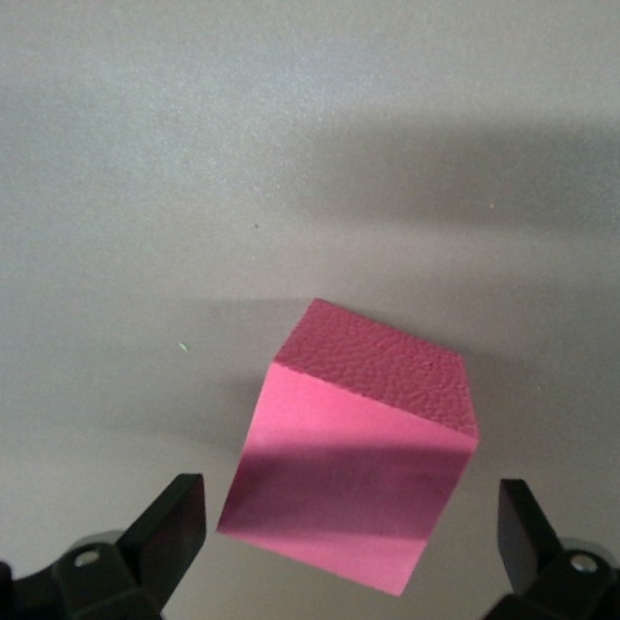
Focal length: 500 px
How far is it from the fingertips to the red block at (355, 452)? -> The gap is 3.6 centimeters.
